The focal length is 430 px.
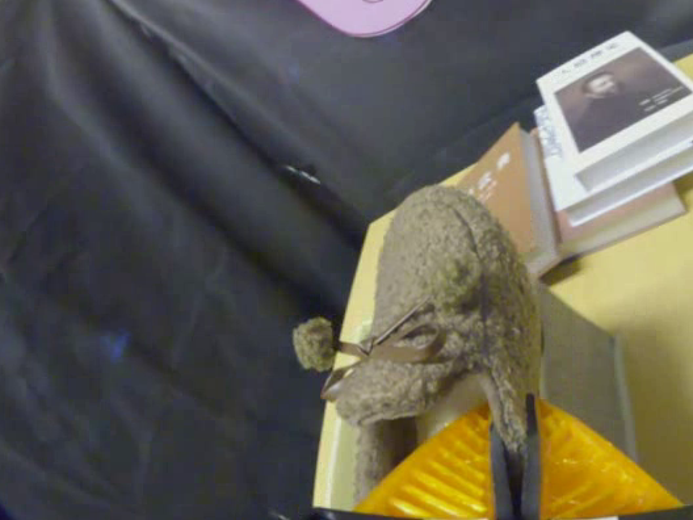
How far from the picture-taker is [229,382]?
83.4 cm

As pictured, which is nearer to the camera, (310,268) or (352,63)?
(352,63)

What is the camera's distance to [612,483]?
7.6cm

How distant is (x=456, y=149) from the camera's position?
3.024 ft

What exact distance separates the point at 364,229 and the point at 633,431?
904 mm

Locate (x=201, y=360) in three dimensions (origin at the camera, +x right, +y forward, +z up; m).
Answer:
(-0.309, 0.820, -0.223)

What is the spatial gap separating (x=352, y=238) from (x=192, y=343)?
50.8cm

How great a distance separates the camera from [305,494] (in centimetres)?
79.8

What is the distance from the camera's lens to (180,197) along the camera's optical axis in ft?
2.95

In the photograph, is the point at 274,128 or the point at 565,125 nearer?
the point at 565,125

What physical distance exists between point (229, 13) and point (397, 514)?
3.413ft

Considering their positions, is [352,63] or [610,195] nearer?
[610,195]

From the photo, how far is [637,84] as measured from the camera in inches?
14.52

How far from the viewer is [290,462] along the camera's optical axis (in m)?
0.82

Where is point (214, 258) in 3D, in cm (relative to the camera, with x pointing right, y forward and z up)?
(-29.0, 90.4, 0.1)

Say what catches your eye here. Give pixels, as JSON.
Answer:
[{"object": "fleecy shoe", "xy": [444, 313]}]

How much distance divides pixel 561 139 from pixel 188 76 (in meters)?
0.91

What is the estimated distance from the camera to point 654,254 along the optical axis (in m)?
0.36
